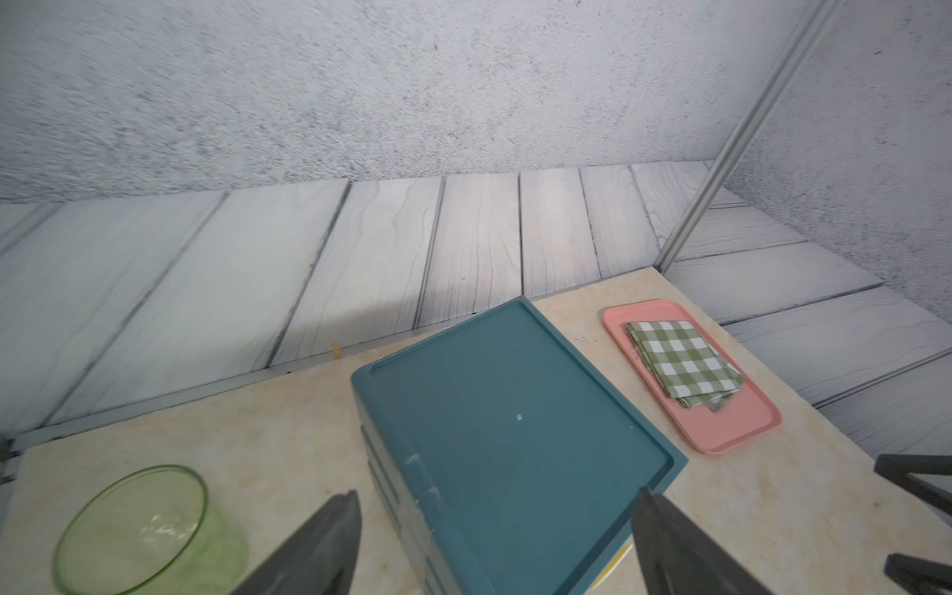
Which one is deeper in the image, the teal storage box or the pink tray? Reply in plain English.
the pink tray
